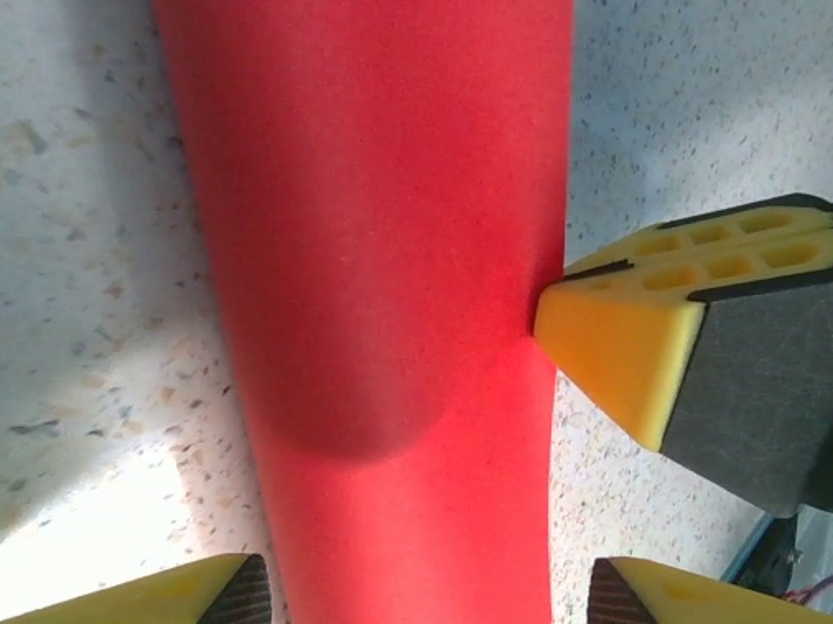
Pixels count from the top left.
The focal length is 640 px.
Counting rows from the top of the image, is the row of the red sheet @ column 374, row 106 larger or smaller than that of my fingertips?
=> The row number is smaller for the red sheet @ column 374, row 106.
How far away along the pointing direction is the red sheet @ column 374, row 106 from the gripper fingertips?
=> The red sheet @ column 374, row 106: 1.5 inches.
